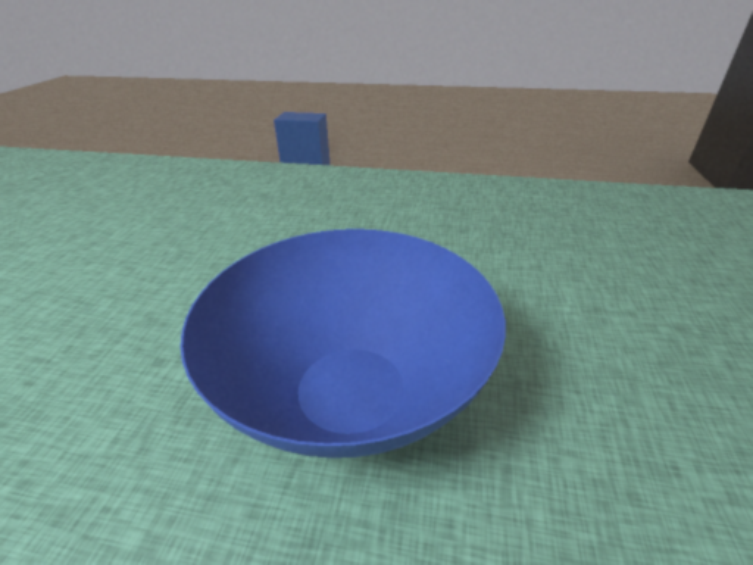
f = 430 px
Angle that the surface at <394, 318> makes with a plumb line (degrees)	45 deg
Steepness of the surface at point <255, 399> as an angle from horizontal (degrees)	47 deg
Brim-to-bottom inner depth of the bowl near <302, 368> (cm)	7.1 cm
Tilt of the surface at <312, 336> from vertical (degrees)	47 deg
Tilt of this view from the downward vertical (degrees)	53 deg
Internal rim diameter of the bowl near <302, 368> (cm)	17.6 cm
